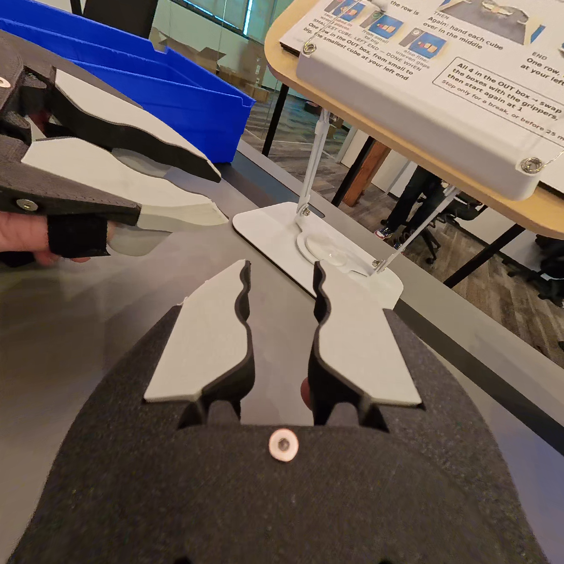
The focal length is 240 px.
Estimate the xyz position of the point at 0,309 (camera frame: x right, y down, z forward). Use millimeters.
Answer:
(-175, 17, 147)

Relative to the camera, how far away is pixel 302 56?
0.202 m

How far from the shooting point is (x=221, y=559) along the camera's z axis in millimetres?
36

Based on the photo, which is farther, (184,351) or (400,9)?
(400,9)

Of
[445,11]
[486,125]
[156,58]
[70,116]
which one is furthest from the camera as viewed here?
[156,58]

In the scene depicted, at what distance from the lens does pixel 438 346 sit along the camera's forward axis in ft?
0.929

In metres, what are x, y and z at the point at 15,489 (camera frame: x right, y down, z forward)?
(-0.116, 0.090, 0.103)

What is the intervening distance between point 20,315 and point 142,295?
0.222ft

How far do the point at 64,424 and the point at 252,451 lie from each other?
5.35 inches

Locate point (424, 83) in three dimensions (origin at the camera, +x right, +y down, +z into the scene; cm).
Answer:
(11.6, -16.1, 19.3)

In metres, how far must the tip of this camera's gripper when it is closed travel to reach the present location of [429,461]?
0.110

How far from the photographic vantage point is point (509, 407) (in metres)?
0.255

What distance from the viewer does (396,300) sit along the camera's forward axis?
313 mm

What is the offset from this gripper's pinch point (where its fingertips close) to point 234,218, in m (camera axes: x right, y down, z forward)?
(-0.062, -0.071, 0.160)

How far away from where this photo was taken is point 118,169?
0.372 feet

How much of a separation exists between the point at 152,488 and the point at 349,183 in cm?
198.7

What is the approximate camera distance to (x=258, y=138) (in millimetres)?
3114

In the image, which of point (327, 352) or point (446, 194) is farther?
point (446, 194)

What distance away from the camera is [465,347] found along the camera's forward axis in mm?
304

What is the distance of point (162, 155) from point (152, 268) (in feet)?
0.324

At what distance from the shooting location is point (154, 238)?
0.145m

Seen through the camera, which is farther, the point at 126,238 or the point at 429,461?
the point at 126,238

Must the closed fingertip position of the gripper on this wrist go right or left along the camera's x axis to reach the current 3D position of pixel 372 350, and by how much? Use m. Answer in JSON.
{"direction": "right", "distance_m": 0.028}

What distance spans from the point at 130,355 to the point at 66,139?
0.104 meters

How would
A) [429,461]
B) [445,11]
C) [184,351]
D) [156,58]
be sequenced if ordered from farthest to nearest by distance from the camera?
[156,58], [445,11], [184,351], [429,461]

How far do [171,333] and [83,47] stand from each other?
1.616 feet

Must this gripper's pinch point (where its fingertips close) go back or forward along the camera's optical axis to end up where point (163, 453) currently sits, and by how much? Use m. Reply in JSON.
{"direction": "back", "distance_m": 0.096}
